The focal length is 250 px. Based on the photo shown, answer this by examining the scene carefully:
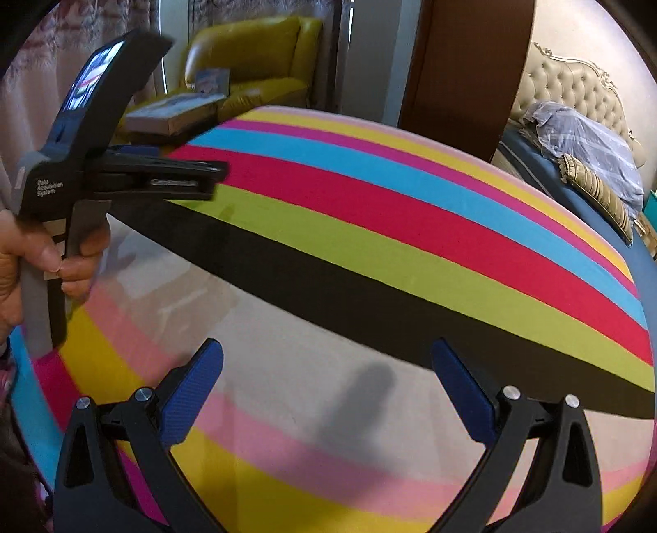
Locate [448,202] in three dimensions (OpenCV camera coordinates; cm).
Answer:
(12.1, -6.7, 22.7)

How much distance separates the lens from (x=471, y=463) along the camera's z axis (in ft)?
0.293

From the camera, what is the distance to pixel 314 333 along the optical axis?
0.448ft

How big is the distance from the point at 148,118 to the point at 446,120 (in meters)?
1.001

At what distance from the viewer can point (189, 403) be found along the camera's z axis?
76 millimetres

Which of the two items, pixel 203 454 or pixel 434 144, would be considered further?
pixel 434 144

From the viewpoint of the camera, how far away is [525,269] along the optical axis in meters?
0.180

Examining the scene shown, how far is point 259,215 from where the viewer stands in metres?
0.195

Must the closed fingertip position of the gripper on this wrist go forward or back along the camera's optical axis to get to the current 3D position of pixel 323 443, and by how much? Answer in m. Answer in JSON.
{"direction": "back", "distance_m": 0.029}

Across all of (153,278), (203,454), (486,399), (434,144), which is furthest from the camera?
(434,144)

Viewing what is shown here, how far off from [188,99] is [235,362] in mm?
1241

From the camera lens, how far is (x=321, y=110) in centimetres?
139.4

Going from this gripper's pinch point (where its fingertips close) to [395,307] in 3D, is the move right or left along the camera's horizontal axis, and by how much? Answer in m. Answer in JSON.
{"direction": "right", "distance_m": 0.040}

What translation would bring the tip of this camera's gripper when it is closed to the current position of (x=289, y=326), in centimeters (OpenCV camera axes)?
(-2.2, -0.5, 0.9)

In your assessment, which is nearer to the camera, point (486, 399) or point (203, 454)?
point (486, 399)

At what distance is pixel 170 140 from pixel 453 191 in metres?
0.956

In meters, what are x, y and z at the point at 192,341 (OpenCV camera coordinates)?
(-0.078, 0.041, 0.127)

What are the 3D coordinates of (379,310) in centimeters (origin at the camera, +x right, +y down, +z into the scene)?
(3.0, 2.5, 14.8)

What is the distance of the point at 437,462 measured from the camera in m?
0.092

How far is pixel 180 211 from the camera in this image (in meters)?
0.197

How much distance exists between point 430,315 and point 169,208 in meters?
0.235

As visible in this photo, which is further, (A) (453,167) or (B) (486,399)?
(A) (453,167)

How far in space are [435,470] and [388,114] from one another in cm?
146.5

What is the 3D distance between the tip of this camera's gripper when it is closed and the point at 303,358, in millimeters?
18

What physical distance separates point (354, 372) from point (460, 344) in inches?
2.69

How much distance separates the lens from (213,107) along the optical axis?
85.1 cm

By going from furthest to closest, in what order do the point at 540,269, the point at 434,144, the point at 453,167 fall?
the point at 434,144, the point at 453,167, the point at 540,269
